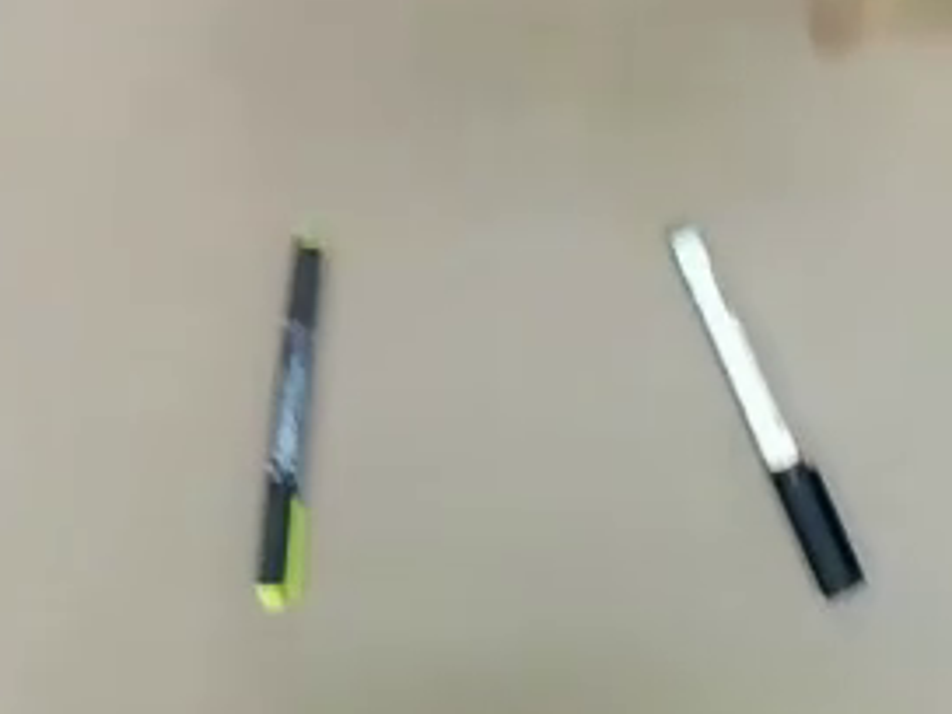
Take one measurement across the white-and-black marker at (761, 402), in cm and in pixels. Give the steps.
Actual span ≈ 13.5 cm
Endpoints: (684, 229), (846, 590)
Span in the image = sqrt((846 - 684)^2 + (590 - 229)^2) = 396 px
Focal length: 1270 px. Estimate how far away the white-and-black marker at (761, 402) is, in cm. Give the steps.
Depth = focal length * actual span / span in the image = 1270 * 13.5 / 396 = 43.3 cm
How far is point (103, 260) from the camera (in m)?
0.457
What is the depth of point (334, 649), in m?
0.447
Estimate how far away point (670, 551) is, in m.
0.432
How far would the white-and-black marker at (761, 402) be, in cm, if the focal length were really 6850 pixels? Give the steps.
Depth = focal length * actual span / span in the image = 6850 * 13.5 / 396 = 233.5 cm
